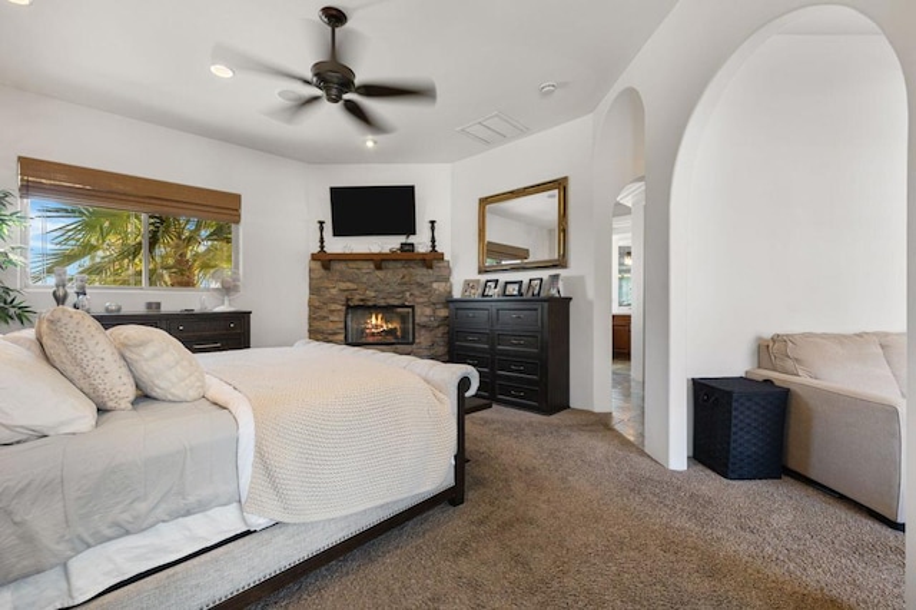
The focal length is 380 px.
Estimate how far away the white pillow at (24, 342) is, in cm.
131.4
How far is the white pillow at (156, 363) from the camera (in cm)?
135.5
